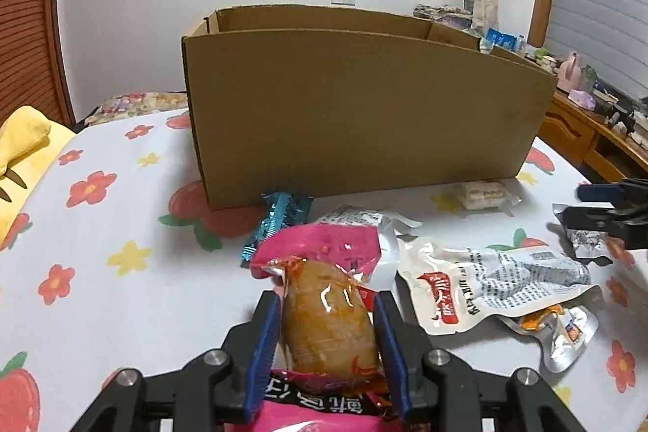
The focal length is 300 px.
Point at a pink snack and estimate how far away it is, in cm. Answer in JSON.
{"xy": [350, 248], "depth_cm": 13.2}
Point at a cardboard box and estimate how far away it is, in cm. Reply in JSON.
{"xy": [318, 101], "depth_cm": 16.9}
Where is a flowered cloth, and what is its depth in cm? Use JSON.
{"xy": [117, 266], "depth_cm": 16.1}
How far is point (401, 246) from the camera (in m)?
0.186
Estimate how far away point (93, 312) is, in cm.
13.5
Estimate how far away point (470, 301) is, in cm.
15.4
